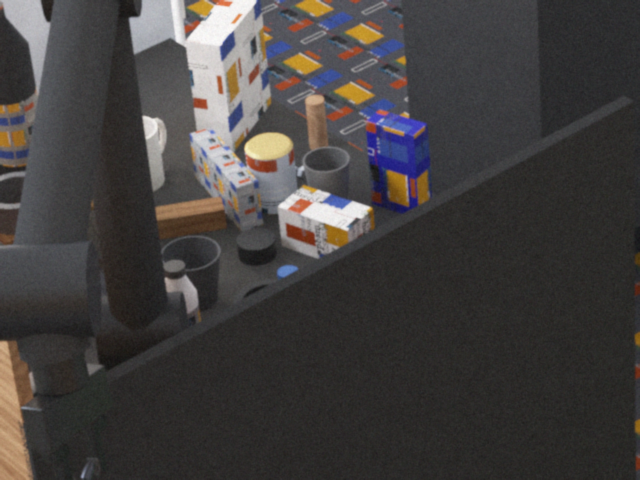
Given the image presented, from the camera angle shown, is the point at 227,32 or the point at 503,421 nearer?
the point at 503,421

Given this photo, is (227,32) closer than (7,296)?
No

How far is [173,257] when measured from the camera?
11.850 feet

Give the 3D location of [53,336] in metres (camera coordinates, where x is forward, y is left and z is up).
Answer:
(2.647, 0.290, -0.105)

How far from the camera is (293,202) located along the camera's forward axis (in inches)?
145.13

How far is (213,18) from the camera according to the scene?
12.828 ft

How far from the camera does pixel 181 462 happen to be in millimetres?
3047

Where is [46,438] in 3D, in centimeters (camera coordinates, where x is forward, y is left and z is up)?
(267.0, 30.0, -21.8)

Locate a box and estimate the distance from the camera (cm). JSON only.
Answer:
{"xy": [226, 179], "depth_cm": 375.0}

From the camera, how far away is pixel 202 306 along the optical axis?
11.793 feet

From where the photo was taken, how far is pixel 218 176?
378.4 centimetres

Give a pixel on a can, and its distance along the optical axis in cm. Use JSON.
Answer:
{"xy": [272, 169], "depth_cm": 374.2}

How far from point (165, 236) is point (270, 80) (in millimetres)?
2102

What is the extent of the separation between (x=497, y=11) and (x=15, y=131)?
129.5 cm

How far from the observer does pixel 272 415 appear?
3121mm

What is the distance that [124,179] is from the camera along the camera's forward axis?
313.0 cm

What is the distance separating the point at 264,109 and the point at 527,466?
0.851 m

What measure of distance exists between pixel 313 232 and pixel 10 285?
3.585ft

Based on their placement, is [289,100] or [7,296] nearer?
[7,296]
